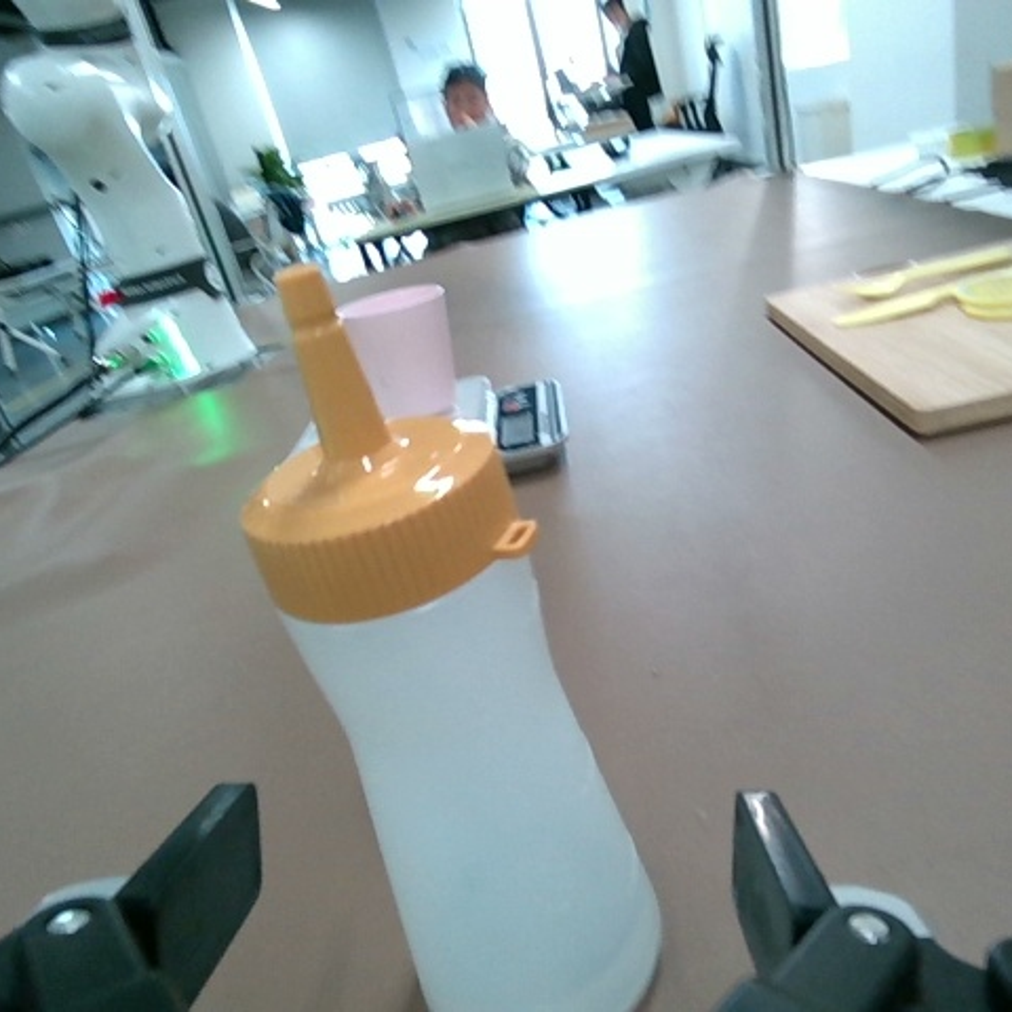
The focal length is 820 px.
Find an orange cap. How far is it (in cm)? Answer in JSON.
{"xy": [380, 517], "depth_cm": 14.0}
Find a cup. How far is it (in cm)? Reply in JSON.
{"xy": [399, 325], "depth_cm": 54.4}
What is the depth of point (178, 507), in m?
0.648
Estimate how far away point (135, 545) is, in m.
0.597
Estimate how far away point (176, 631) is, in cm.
46.1
